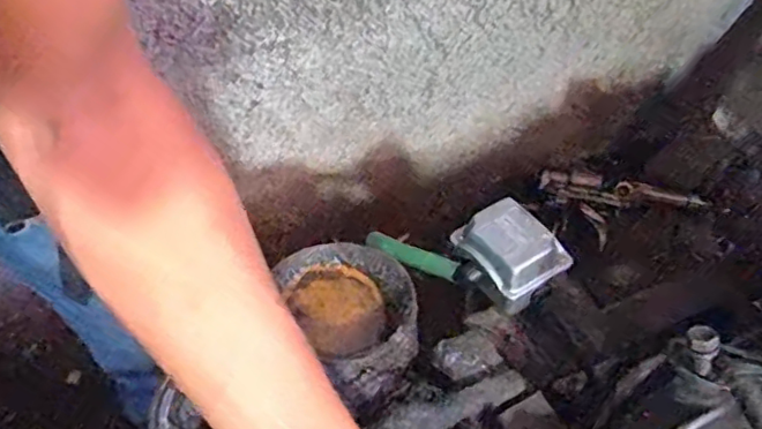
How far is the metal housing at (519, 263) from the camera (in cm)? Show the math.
Edge pixels: (474, 214), (539, 288)
True size across the line of sight ≈ 8.7 cm
Size in pixels = √((539 − 474)² + (288 − 214)²) = 98 px
Focal length ≈ 660 px
Distance from the camera = focal length × true size / size in pixels = 660 × 8.7 / 98 = 58.6 cm
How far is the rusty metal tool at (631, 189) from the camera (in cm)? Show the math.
Edge pixels: (538, 177), (708, 205)
True size across the line of sight ≈ 35.5 cm
Size in pixels = √((708 − 538)² + (205 − 177)²) = 172 px
Distance from the camera = focal length × true size / size in pixels = 660 × 35.5 / 172 = 136.2 cm
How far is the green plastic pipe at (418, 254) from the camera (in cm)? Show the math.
Edge pixels: (365, 238), (455, 272)
True size across the line of sight ≈ 8.8 cm
Size in pixels = √((455 − 365)² + (272 − 238)²) = 96 px
Distance from the camera = focal length × true size / size in pixels = 660 × 8.8 / 96 = 60.5 cm
